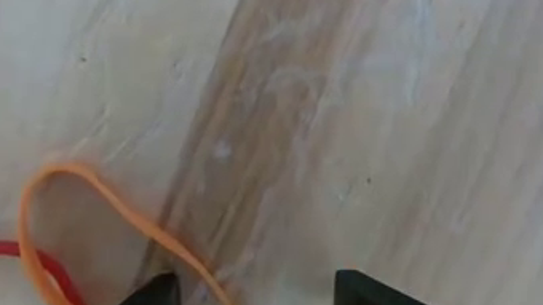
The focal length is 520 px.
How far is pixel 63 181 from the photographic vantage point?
0.094m

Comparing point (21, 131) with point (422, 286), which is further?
point (422, 286)

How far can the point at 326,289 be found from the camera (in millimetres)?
110

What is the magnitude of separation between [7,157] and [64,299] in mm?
31

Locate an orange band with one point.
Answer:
(198, 269)

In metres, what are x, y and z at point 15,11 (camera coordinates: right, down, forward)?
(-0.045, -0.025, 0.087)

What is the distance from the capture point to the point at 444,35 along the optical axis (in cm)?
10.6

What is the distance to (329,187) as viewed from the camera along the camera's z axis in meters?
0.106

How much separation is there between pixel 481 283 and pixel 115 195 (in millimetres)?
82

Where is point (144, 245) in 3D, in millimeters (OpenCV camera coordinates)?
(-25, 18, 100)

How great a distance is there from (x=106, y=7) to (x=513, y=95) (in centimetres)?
8.1

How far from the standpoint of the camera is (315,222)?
107 mm

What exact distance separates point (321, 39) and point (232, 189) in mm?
33

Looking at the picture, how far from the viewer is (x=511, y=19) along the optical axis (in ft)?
0.355

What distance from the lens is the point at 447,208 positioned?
0.113m

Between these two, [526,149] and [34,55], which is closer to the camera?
[34,55]

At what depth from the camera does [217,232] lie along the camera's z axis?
10.3 centimetres
